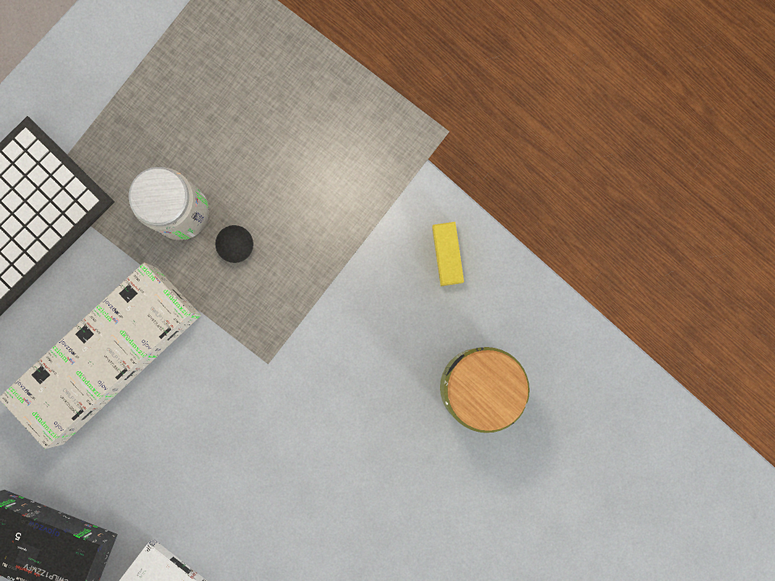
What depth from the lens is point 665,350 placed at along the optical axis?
2083 millimetres

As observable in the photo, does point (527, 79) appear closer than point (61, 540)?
No

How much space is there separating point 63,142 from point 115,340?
23.8cm

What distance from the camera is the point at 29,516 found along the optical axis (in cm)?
119.5

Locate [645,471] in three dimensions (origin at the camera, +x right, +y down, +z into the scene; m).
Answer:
(0.272, 0.191, 1.264)

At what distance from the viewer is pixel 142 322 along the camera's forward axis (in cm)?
120.7

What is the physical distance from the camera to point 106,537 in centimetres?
123.2

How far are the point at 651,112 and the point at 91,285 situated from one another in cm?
118.0

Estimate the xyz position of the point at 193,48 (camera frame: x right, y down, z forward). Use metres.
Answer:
(-0.210, -0.261, 1.292)

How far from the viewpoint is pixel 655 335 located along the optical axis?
2084 millimetres

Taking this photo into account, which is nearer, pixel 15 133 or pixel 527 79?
pixel 15 133

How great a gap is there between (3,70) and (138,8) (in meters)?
0.738

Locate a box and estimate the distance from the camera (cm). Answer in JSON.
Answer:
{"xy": [99, 357], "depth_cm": 120.5}

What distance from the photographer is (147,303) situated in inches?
47.55

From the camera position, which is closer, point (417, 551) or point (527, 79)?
point (417, 551)

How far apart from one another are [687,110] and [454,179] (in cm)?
42.9

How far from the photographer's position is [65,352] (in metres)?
1.205

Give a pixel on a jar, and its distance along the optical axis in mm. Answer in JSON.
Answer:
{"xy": [169, 203], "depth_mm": 1153}

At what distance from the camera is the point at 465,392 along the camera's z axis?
3.756 ft
